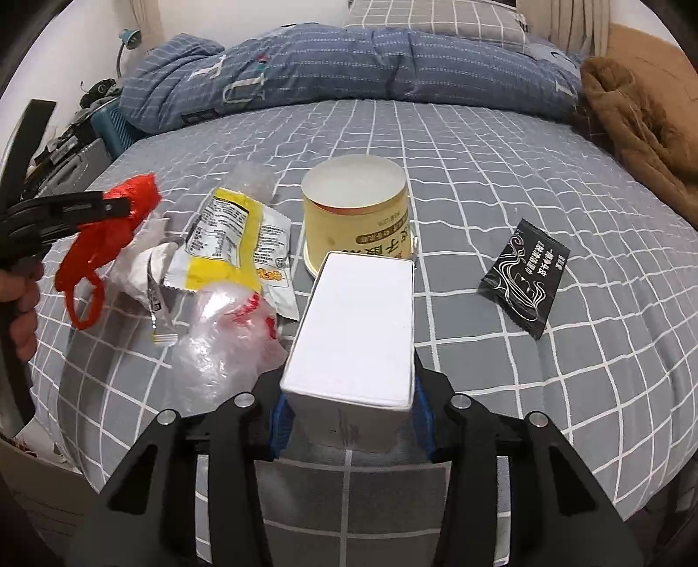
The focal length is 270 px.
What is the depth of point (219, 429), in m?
0.06
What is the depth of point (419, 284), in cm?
18.6
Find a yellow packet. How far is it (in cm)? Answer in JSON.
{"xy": [219, 247], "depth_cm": 15.3}
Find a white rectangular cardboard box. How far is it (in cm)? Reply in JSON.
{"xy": [347, 382], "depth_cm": 8.0}
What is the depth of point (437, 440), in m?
0.07
